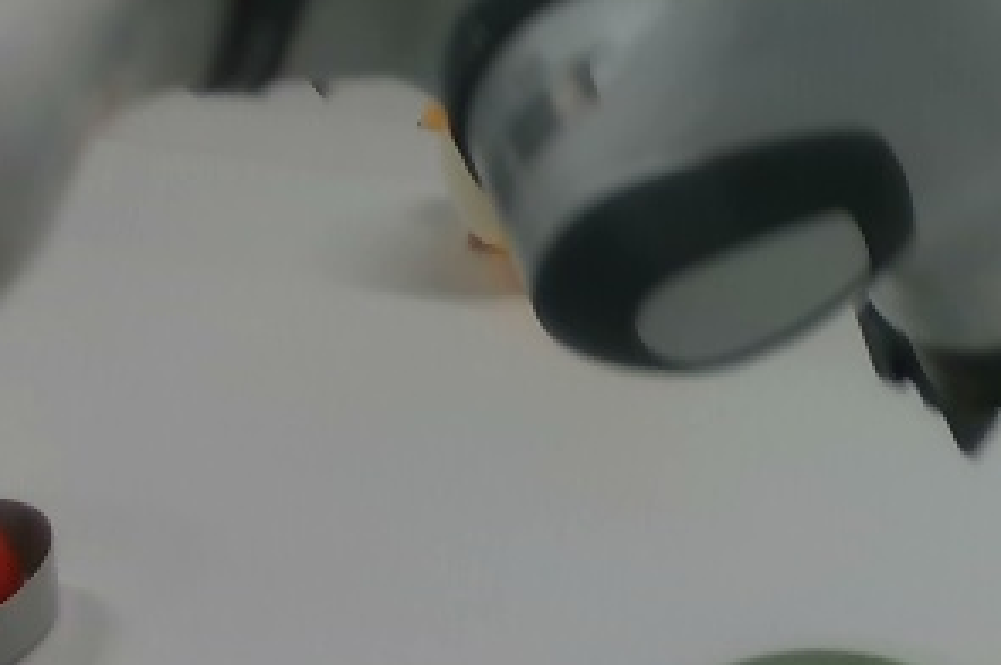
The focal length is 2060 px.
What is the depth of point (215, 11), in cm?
59.3
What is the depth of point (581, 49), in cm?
59.0
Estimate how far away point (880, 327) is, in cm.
77.6
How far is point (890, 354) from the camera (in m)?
0.794
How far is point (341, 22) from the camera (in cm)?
62.1
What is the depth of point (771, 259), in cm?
56.8
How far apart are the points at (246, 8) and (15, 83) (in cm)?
11.9
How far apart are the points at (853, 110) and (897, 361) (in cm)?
25.0
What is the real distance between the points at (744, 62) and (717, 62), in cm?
0.7
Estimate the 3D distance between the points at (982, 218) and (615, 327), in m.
0.117
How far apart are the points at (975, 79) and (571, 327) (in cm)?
13.3
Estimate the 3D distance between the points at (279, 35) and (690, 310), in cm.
15.1
